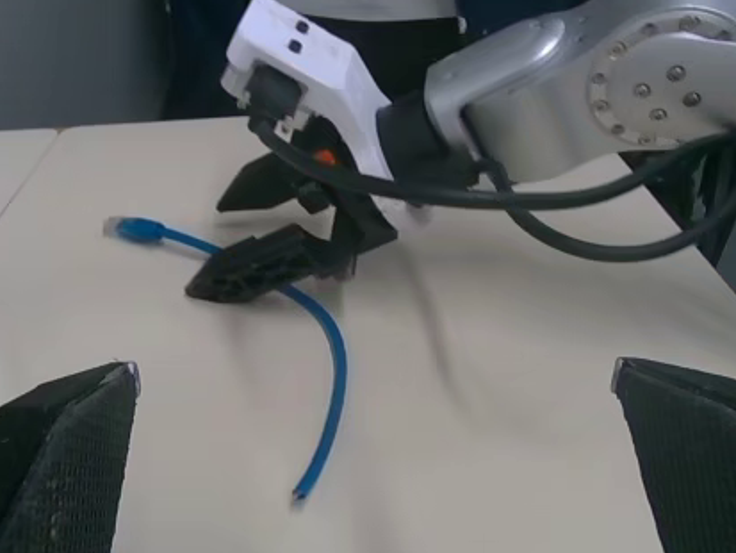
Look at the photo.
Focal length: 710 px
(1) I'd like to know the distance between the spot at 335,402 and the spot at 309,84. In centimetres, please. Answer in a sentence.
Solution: The distance is about 12.6 cm.
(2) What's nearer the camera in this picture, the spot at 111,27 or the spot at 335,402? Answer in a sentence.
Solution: The spot at 335,402 is closer to the camera.
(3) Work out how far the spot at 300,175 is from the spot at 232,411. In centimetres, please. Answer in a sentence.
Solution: My estimate is 12.0 cm.
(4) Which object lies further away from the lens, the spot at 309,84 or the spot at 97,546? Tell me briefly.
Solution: the spot at 309,84
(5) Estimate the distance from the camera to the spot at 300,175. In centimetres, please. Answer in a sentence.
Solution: It's about 33.5 cm away.
